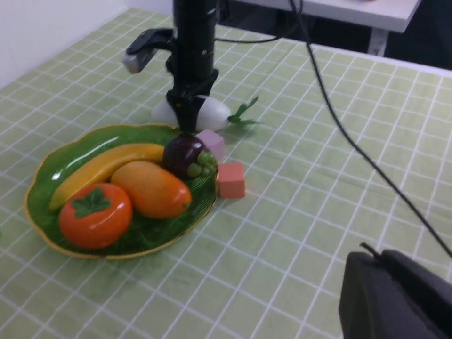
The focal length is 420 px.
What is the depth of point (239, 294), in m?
0.461
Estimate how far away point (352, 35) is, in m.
1.108
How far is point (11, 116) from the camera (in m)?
0.725
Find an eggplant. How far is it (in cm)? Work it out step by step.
Position in the image: (189, 161)
Opposite edges: (170, 141), (201, 177)
Size in pixels = √((201 − 170)² + (177 − 141)²) = 48 px
True size ≈ 6.2 cm
Distance = focal length × true size ÷ size in pixels = 420 × 6.2 ÷ 48 = 54.2 cm
